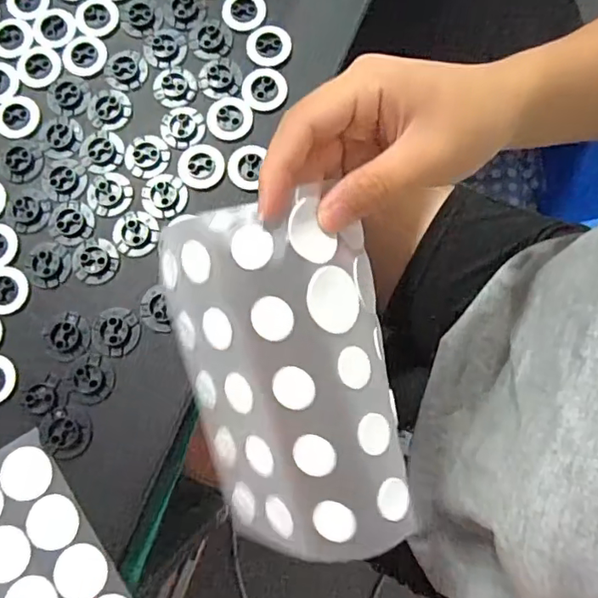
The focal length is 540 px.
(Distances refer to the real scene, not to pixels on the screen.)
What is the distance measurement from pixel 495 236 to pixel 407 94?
331mm

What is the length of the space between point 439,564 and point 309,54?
0.380 meters

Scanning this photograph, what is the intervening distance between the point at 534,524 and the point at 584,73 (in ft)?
0.724

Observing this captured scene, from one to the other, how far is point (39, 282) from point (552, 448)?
293mm

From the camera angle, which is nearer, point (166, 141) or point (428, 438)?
point (166, 141)

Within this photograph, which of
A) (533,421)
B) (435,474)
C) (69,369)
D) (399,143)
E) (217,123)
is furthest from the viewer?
(435,474)

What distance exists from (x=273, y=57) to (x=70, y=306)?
20.0 centimetres

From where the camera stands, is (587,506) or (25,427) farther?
(25,427)

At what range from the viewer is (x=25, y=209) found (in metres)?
0.333

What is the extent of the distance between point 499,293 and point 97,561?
0.331 m

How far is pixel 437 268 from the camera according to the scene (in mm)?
531

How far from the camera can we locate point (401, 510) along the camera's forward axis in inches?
9.44

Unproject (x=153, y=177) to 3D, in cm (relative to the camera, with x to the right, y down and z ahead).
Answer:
(-9.0, -7.5, 33.7)

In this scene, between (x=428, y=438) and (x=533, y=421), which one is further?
(x=428, y=438)

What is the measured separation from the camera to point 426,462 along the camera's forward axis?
0.428 metres

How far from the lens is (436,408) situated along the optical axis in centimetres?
43.3

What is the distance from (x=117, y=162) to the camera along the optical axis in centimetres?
33.9

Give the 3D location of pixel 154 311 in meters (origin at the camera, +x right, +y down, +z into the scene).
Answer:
(-0.085, 0.007, 0.319)

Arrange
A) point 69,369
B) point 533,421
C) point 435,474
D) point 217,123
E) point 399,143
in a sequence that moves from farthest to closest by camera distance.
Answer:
point 435,474 → point 217,123 → point 69,369 → point 533,421 → point 399,143

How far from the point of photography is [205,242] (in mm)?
234

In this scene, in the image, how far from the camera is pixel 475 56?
0.973 m

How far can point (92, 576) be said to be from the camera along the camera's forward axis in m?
0.293

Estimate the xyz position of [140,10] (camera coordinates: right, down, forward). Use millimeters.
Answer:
(-104, -190, 359)
